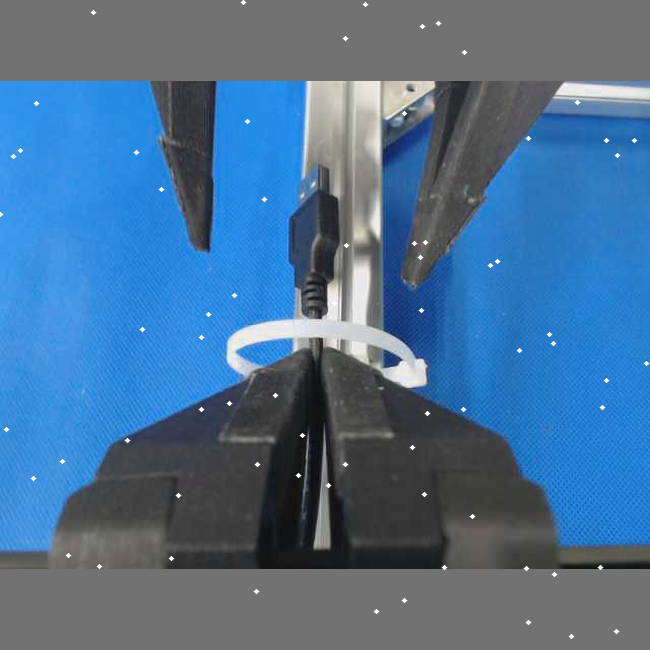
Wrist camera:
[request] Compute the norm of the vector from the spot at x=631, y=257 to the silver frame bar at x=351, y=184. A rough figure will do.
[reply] 4 inches
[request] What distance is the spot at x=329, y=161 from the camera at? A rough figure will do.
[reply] 10 inches
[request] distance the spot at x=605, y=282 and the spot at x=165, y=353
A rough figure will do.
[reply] 7 inches
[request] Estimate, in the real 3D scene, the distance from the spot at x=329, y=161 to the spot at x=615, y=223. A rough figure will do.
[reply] 5 inches
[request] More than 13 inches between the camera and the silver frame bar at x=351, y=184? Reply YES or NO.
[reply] NO
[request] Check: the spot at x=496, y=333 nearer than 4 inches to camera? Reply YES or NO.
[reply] NO
